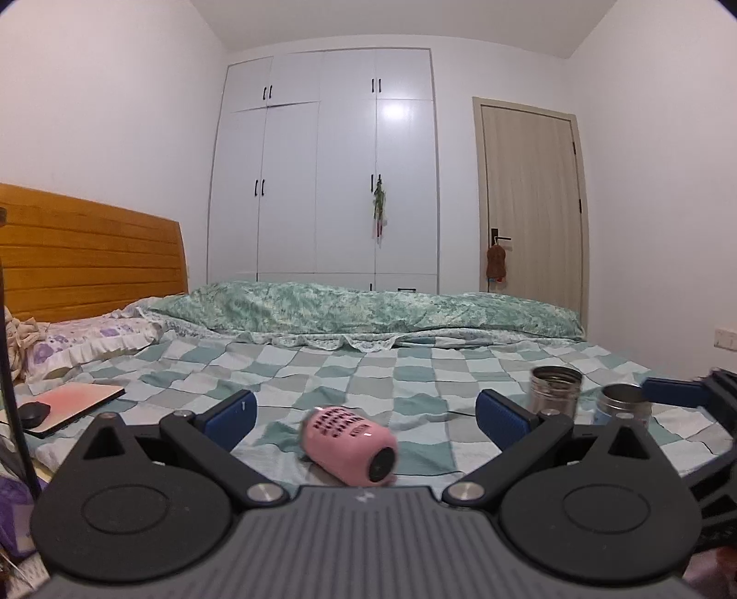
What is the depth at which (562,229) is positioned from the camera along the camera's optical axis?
225.2 centimetres

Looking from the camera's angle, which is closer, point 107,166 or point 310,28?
point 107,166

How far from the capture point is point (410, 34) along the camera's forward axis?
2.175 meters

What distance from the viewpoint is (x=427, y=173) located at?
228.0cm

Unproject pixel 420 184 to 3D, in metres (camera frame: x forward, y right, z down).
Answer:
(2.289, 0.375, -0.862)

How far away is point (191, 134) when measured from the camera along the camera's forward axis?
200.1cm

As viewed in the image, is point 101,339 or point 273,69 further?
point 273,69

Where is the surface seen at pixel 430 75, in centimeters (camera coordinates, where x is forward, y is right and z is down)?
(220.7, 49.5, -180.1)

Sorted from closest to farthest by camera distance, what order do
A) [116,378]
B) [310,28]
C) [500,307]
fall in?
1. [116,378]
2. [500,307]
3. [310,28]

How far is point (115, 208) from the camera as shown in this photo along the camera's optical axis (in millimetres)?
1325

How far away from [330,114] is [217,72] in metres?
1.080

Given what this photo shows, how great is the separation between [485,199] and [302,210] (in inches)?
51.20

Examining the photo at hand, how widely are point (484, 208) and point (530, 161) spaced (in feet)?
1.853

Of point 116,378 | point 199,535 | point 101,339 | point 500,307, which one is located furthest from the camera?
point 500,307

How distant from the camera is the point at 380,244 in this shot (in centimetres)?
233.9

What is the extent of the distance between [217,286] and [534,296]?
2076 millimetres

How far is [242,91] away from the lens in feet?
7.512

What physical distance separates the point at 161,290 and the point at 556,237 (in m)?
2.673

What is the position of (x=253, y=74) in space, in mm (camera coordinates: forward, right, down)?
(2271, -942, -1933)

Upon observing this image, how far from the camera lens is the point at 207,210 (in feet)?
7.758

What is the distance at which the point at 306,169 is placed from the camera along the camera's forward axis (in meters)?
2.323

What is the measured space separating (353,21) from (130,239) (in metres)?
2.290

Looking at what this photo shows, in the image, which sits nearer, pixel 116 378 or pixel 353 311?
pixel 116 378
